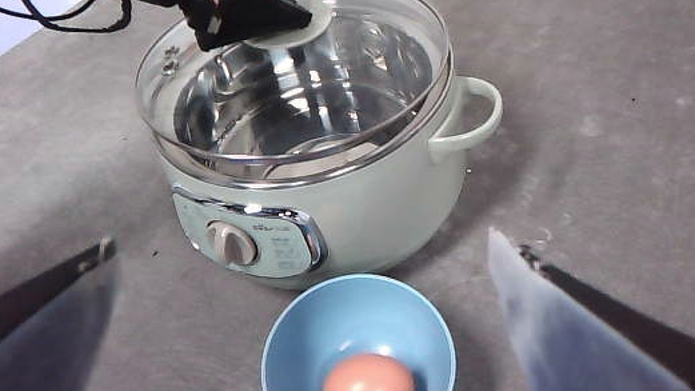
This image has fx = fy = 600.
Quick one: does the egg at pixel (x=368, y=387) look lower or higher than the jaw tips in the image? lower
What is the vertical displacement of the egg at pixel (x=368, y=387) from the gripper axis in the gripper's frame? down by 8.1in
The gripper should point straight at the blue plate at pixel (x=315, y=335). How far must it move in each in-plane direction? right by 0.1in, then down by 8.1in
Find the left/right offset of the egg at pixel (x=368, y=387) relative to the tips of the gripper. right by 1.4in
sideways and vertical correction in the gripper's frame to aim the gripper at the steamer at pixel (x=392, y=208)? right by 2.2in, then down by 4.8in
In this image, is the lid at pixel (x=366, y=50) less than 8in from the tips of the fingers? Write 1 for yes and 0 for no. 0
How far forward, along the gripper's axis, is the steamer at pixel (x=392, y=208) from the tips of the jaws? 9.9in
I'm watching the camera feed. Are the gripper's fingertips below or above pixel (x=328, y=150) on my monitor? below
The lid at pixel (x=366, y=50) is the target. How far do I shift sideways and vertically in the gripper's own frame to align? right by 1.9in, then down by 1.7in
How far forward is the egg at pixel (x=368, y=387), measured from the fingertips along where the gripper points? 7.0in
